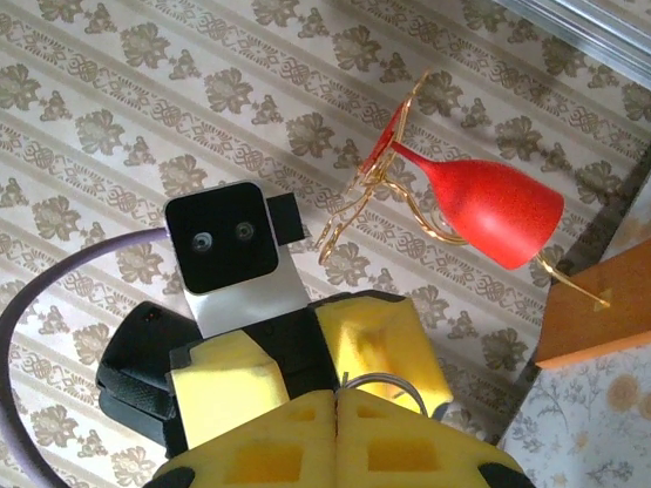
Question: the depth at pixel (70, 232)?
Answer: 67.3 cm

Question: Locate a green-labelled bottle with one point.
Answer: can't see any green-labelled bottle

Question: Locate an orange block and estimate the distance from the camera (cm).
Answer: (619, 298), 50.2 cm

